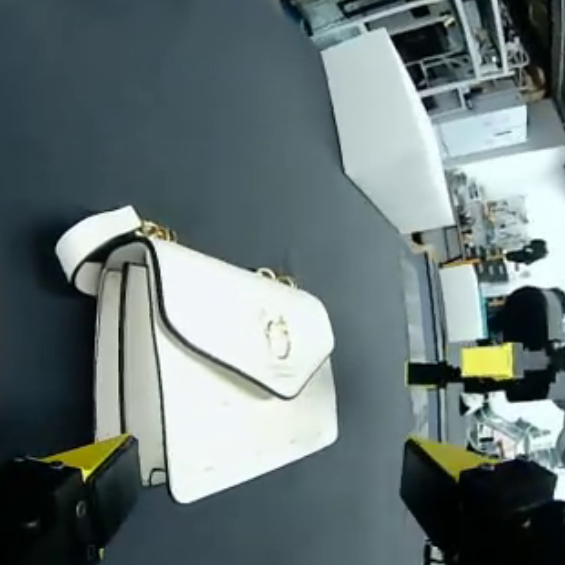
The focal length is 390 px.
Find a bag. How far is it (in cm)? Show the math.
Position in the image: (225, 370)
Endpoints: (185, 246), (235, 486)
Size in pixels = sqrt((235 - 185)^2 + (486 - 246)^2) = 245 px
Physical size ≈ 13.3 cm
Depth = focal length * physical size / size in pixels = 390 * 13.3 / 245 = 21.2 cm
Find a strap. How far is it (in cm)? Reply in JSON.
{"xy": [92, 241], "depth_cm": 17.1}
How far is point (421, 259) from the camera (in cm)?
127.0
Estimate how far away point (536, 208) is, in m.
4.769
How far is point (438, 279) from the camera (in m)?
1.470
